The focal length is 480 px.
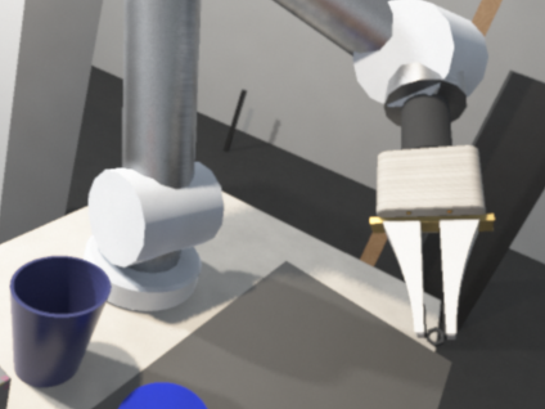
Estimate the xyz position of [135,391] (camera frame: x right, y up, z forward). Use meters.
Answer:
(-0.130, -0.177, 0.472)

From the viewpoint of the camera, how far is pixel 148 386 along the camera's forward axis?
0.482 meters

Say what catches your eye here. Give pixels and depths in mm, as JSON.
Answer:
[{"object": "cup", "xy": [54, 336], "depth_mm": 413}]

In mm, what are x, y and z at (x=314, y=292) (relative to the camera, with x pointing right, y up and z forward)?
(62, -128, 715)

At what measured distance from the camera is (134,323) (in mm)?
553

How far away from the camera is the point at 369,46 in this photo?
0.496m

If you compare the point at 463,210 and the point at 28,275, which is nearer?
the point at 463,210

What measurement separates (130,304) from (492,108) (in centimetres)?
201.0

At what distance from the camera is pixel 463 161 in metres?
0.422

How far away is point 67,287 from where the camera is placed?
1.565 ft

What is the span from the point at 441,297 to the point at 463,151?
2.209 meters

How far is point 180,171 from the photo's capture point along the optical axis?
54.6 cm

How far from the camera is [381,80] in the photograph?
19.60 inches

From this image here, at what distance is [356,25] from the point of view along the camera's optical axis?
1.592 ft

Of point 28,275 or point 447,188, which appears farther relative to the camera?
point 28,275

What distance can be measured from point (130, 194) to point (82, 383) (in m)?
0.187

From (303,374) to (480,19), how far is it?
53.03 inches

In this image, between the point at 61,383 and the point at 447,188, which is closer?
the point at 447,188
